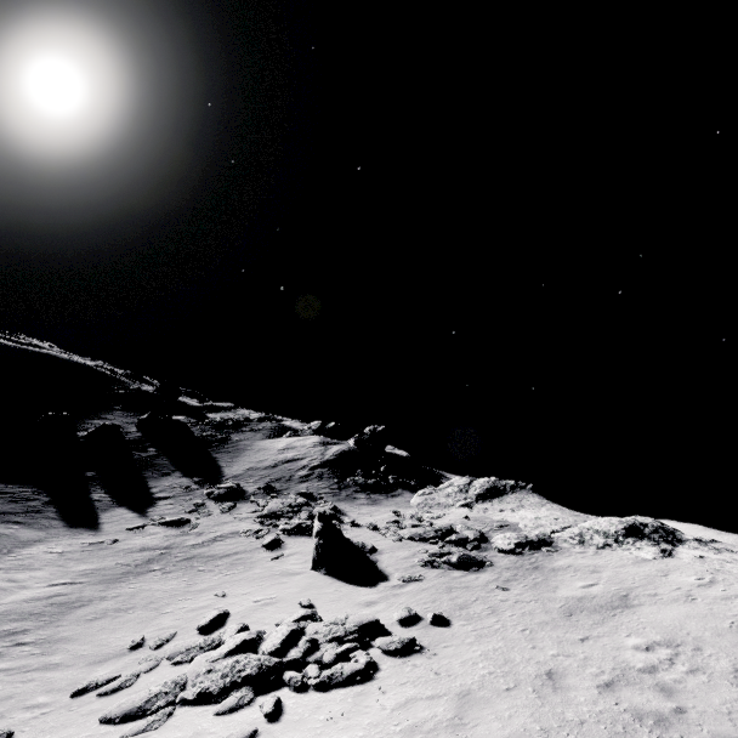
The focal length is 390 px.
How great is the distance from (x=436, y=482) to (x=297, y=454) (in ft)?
44.6

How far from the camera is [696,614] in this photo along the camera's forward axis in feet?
37.8

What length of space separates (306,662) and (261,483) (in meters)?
23.5

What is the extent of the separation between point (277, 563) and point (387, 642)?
32.7ft

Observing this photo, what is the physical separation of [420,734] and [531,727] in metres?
2.03

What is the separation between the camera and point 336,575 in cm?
1691

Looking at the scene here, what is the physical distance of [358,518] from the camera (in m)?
26.1

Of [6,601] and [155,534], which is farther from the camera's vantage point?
[155,534]

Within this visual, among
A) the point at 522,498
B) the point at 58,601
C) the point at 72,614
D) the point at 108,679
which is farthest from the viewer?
the point at 522,498

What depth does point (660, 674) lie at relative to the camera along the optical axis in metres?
8.83

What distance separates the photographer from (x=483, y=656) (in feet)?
32.1

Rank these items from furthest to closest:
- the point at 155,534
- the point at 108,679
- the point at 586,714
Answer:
the point at 155,534 > the point at 108,679 > the point at 586,714

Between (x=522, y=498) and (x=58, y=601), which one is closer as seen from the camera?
(x=58, y=601)

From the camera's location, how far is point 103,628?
13.9 m

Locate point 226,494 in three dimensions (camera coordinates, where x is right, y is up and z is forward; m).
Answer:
(-10.87, -9.84, 29.87)

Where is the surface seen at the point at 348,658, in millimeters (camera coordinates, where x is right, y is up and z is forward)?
(-530, -7888, 10488)

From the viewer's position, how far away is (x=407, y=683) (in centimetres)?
900

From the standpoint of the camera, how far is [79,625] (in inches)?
549

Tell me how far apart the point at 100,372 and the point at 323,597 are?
6178 centimetres

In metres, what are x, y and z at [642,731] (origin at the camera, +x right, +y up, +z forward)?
(4.94, -6.59, 6.93)

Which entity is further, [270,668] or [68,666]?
[68,666]

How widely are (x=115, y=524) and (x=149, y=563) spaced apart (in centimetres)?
670

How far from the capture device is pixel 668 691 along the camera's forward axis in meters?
8.16
